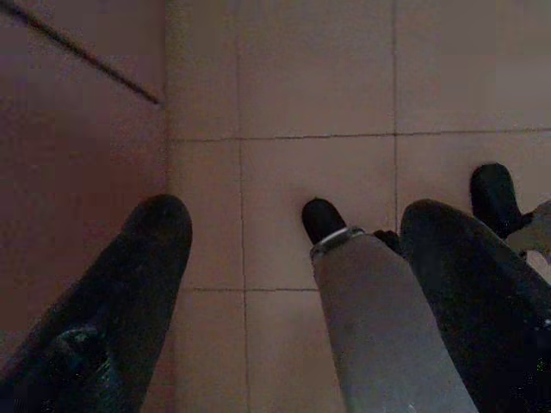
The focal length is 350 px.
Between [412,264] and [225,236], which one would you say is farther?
[225,236]

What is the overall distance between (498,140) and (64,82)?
66.3 cm

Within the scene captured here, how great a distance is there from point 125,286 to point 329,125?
24.09 inches

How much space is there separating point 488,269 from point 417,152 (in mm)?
611

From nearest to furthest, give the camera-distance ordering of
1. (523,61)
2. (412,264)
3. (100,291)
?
(100,291), (412,264), (523,61)

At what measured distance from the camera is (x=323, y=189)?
64.9 cm

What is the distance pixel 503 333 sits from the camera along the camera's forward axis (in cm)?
6.3

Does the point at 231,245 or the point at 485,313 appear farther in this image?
the point at 231,245

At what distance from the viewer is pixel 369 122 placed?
24.96 inches

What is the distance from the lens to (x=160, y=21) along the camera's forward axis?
596 mm

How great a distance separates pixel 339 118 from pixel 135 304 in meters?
0.617

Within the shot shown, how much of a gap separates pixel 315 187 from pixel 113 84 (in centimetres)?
36.8

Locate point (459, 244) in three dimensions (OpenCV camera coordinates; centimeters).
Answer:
(4.0, 0.8, 7.7)

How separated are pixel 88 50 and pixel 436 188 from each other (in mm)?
574

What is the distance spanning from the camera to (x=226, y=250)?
66.7 cm

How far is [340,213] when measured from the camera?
25.56 inches

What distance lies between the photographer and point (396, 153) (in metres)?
0.633

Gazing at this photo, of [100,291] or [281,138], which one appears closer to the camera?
[100,291]

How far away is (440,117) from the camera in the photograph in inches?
24.52

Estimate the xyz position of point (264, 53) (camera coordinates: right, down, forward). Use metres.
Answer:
(-0.025, -0.282, 0.641)

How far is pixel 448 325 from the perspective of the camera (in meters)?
0.080

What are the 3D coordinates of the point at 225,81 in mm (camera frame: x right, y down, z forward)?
(-97, -234, 650)

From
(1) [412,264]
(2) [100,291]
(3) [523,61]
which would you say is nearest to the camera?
(2) [100,291]
